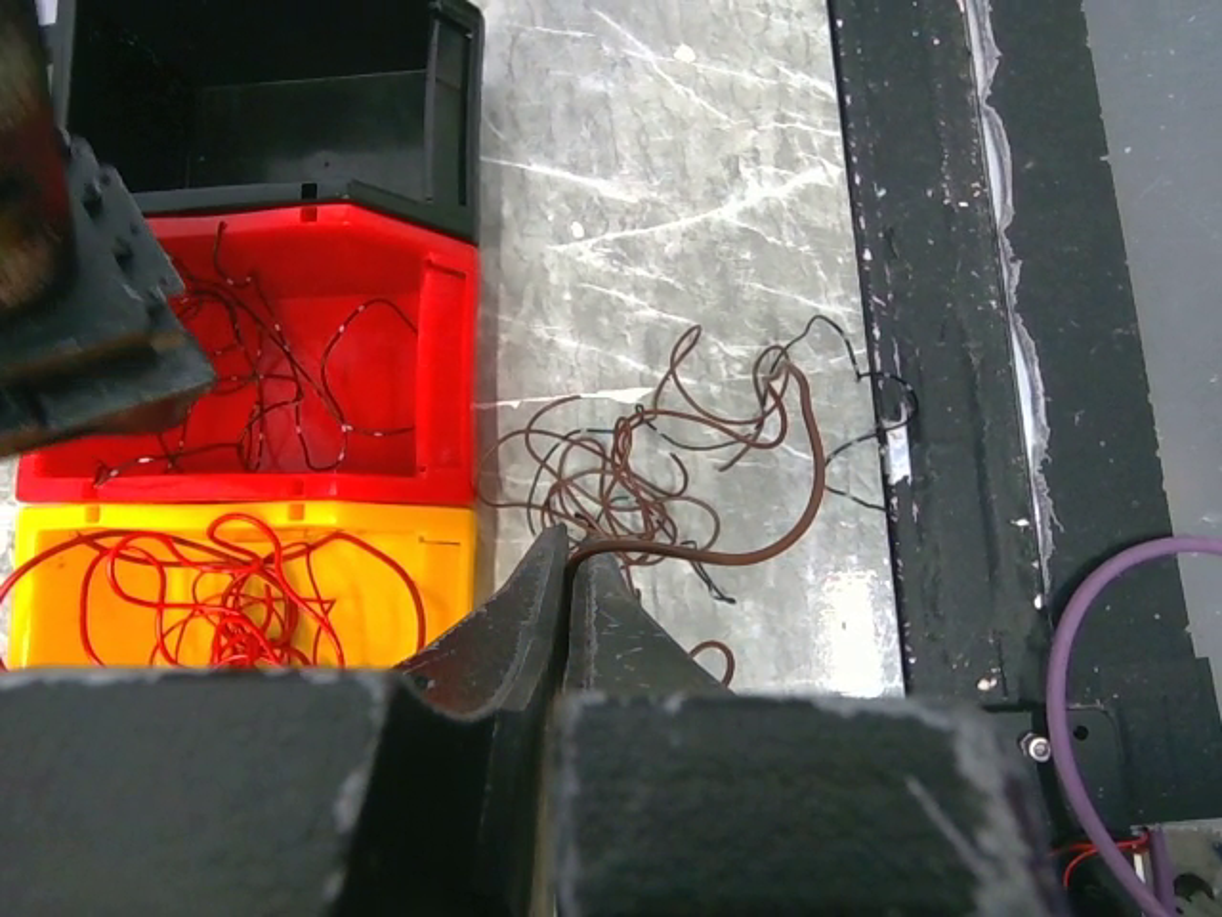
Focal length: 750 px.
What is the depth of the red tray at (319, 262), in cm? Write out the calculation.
Real size ≈ 11.9 cm
Edge pixels: (246, 499), (248, 213)
Size in pixels = sqrt((248 - 246)^2 + (499 - 213)^2) = 286 px
Distance from the camera = focal length * real size / size in pixels = 750 * 11.9 / 286 = 31.2 cm
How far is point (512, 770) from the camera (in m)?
0.06
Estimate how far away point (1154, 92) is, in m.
0.35
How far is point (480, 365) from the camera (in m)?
0.37
